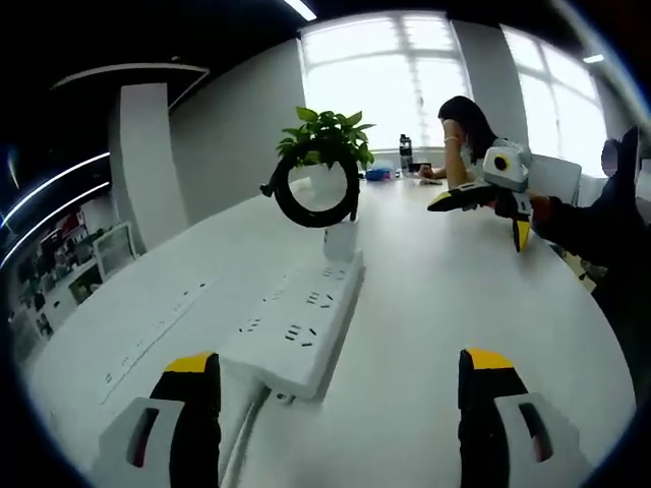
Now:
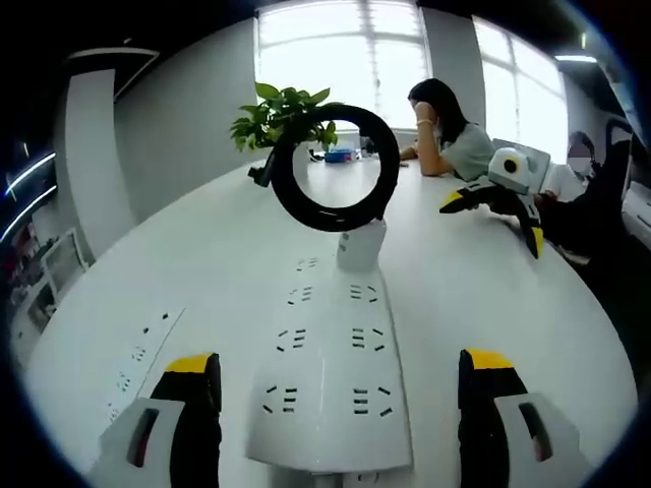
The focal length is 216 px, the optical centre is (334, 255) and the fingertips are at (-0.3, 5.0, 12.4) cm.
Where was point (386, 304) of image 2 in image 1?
[354, 287]
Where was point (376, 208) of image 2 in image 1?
[348, 211]
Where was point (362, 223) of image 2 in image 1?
[335, 221]
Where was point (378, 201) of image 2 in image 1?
[349, 205]
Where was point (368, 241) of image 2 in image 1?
[346, 235]
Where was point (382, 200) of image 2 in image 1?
[353, 204]
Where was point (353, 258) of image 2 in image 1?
[332, 249]
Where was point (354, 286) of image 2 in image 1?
[327, 268]
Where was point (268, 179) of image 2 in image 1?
[271, 190]
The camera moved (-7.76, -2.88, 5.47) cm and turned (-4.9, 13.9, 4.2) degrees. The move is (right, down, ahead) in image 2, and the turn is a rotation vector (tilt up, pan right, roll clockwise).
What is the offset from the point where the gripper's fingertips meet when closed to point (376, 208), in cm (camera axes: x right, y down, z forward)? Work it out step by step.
Same point in image 1: (348, 211)
Lens distortion: small
Corrected for the turn = (348, 211) rotated by (4.9, -13.9, -4.2) degrees = (291, 191)
Shift in x = 291 - 376 = -85 px
Pixels from centre = 291 - 334 = -43 px
Depth = (focal length × move right - pixels from centre × move ahead) / shift = (216 × (-7.76) - (-43) × 5.47) / (-85) = (-1676.16 - (-235.21)) / (-85) = -1440.95 / (-85) = 17.0 cm
Right of the camera ≈ 3.4 cm
Down from the camera ≈ -3.8 cm
Offset = (right, down, depth) - fingertips = (3.4, -3.8, 17.0) - (-0.3, 5.0, 12.4) = (3.7, -8.8, 4.6) cm
Would the fingertips close on that exact spot? no
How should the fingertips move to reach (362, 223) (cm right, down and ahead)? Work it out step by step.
Same point in image 1: (335, 221)
Lens distortion: small
Corrected for the turn = (335, 221) rotated by (4.9, -13.9, -4.2) degrees = (278, 202)
Shift in x = 278 - 362 = -84 px
Pixels from centre = 278 - 334 = -56 px
Depth = (focal length × move right - pixels from centre × move ahead) / shift = (216 × (-7.76) - (-56) × 5.47) / (-84) = (-1676.16 - (-306.32)) / (-84) = -1369.84 / (-84) = 16.3 cm
Right of the camera = (x - centre x) × depth / focal length = (362 - 334) × 16.3 / 216 = 2.1 cm
Down from the camera = (y - centre y) × depth / focal length = (223 - 255) × 16.3 / 216 = -2.4 cm
Offset = (right, down, depth) - fingertips = (2.1, -2.4, 16.3) - (-0.3, 5.0, 12.4) = (2.4, -7.4, 3.9) cm
Would the fingertips close on that exact spot? no
